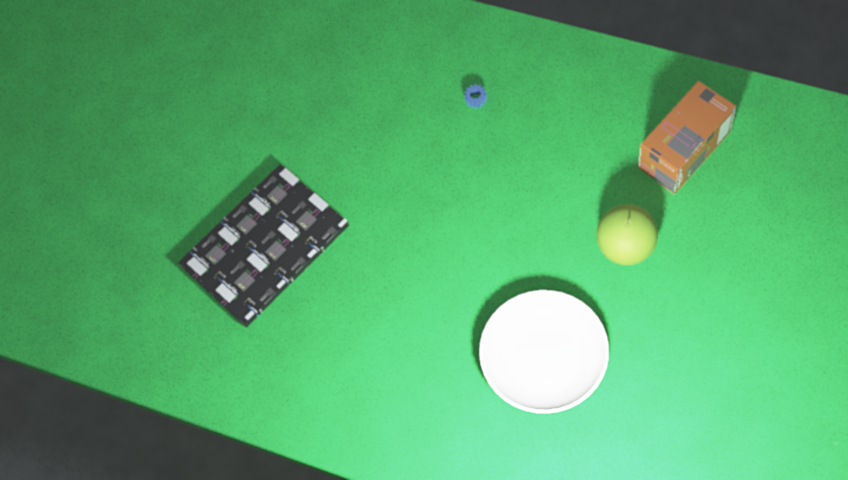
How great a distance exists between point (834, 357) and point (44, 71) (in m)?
1.219

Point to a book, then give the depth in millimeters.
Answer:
(263, 245), 1784 millimeters

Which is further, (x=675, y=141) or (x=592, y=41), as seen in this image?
(x=592, y=41)

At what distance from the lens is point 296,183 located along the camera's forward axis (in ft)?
5.959

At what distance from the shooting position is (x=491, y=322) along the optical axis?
1.679 m

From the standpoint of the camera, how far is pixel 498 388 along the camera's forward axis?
1.648 metres

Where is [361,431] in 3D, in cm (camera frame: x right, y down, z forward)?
(-8.2, 25.1, 168.0)

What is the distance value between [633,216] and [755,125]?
25.3 centimetres

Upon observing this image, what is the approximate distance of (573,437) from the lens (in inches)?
64.72

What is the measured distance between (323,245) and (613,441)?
0.476m

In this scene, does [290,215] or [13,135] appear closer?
[290,215]

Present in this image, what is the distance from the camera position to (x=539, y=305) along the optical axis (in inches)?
66.81

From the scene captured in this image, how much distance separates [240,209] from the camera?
1.811 meters

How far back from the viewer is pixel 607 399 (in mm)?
1658

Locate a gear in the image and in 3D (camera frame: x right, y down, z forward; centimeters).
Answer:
(475, 91), at (7.4, -21.4, 184.9)

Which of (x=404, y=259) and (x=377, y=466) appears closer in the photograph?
(x=377, y=466)

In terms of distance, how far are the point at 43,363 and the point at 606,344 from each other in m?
0.770

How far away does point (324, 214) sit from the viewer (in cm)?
179.2

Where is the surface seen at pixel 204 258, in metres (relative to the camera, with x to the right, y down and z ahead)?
(-0.306, 0.026, 1.787)
